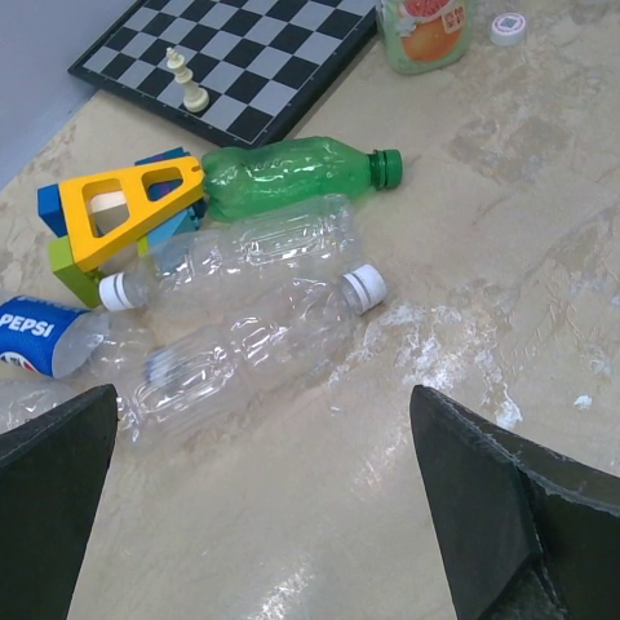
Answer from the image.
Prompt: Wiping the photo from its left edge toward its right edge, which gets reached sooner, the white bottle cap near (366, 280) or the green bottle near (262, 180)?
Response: the green bottle

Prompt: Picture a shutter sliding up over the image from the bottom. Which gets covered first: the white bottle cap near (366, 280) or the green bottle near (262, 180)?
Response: the white bottle cap

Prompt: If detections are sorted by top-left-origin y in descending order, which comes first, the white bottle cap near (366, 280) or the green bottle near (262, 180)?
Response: the white bottle cap

